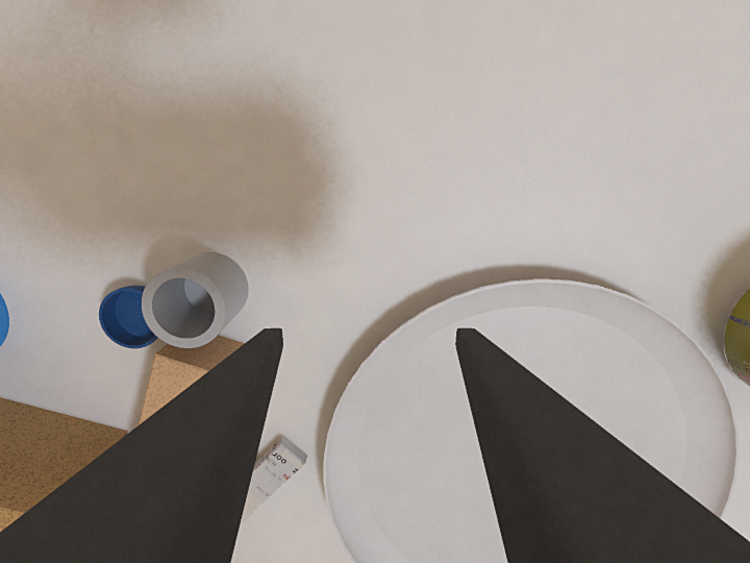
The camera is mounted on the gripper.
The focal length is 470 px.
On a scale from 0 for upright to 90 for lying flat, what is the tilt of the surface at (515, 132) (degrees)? 90
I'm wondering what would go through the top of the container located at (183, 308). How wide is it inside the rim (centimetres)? 3
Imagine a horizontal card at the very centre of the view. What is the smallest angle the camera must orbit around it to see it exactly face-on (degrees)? 14
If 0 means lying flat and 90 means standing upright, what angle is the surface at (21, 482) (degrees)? 90
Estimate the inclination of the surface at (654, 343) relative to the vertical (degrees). 67
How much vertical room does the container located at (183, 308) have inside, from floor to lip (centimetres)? 4
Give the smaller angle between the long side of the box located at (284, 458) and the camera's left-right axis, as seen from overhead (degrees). 46
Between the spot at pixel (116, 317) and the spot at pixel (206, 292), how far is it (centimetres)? 5
